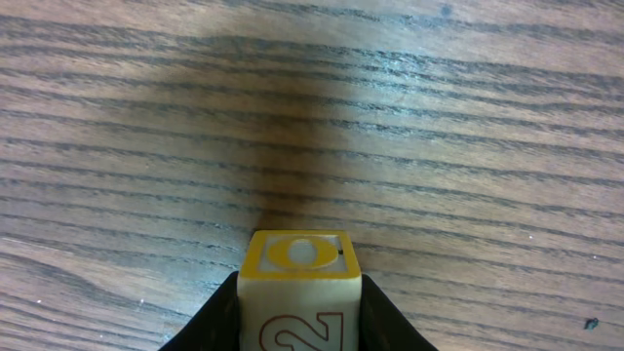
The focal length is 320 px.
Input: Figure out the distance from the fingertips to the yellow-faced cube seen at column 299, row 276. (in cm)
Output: ~2.2 cm.
